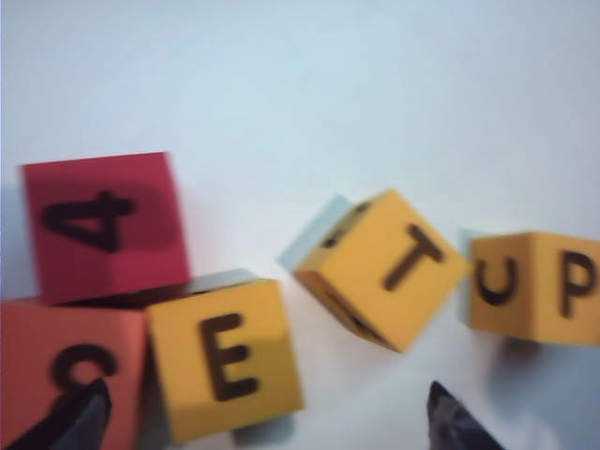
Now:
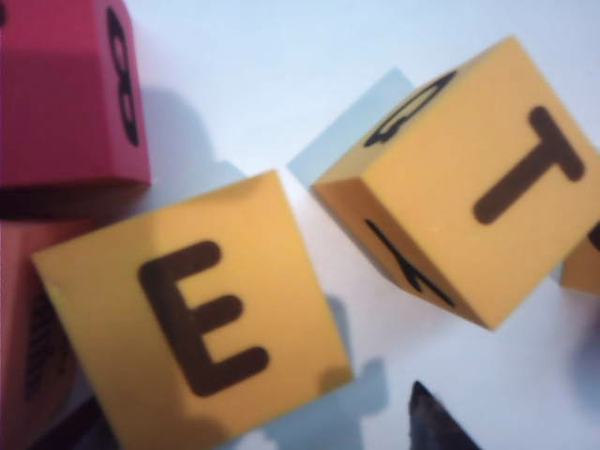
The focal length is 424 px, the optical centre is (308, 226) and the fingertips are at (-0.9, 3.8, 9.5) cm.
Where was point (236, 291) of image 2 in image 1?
[245, 342]
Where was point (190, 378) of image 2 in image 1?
[215, 389]
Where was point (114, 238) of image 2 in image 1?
[184, 309]
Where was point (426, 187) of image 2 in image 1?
[354, 273]
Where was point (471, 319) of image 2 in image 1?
[391, 348]
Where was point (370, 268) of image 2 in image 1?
[335, 324]
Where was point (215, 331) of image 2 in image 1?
[230, 364]
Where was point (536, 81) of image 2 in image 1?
[409, 211]
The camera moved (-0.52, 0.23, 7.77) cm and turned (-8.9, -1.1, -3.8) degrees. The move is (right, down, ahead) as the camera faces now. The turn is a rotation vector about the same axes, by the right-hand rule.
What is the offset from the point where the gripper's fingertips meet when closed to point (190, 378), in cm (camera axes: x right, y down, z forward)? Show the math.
Same point in image 1: (215, 389)
Lens distortion: small
With the camera's turn undone = (215, 389) rotated by (8.9, 1.1, 3.8) degrees = (219, 311)
Parallax in y = 311 − 378 = -67 px
Pixels from centre = 311 − 226 = 85 px
Depth = (focal length × move down − pixels from centre × move ahead) / parallax = (424 × 0.23 − 85 × 7.77) / (-67) = (97.52 − 660.45) / (-67) = -562.93 / (-67) = 8.4 cm
Right of the camera = (x − centre x) × depth / focal length = (190 − 308) × 8.4 / 424 = -2.3 cm
Down from the camera = (y − centre y) × depth / focal length = (378 − 226) × 8.4 / 424 = 3.0 cm
From the fingertips = (right, down, depth) − fingertips = (-2.3, 3.0, 8.4) − (-0.9, 3.8, 9.5) = (-1.4, -0.8, -1.1) cm
Between the fingers? maybe
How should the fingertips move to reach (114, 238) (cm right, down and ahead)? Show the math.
Same point in image 1: (184, 309)
Lens distortion: small
With the camera's turn undone = (184, 309) rotated by (8.9, 1.1, 3.8) degrees = (192, 234)
Parallax in x = 192 − 114 = 78 px
Pixels from centre = 192 − 308 = -116 px
Depth = (focal length × move right − pixels from centre × move ahead) / parallax = (424 × (-0.52) − (-116) × 7.77) / 78 = (-220.48 − (-901.32)) / 78 = 680.84 / 78 = 8.7 cm
Right of the camera = (x − centre x) × depth / focal length = (114 − 308) × 8.7 / 424 = -4.0 cm
Down from the camera = (y − centre y) × depth / focal length = (238 − 226) × 8.7 / 424 = 0.2 cm
From the fingertips = (right, down, depth) − fingertips = (-4.0, 0.2, 8.7) − (-0.9, 3.8, 9.5) = (-3.1, -3.6, -0.8) cm
Between the fingers? no
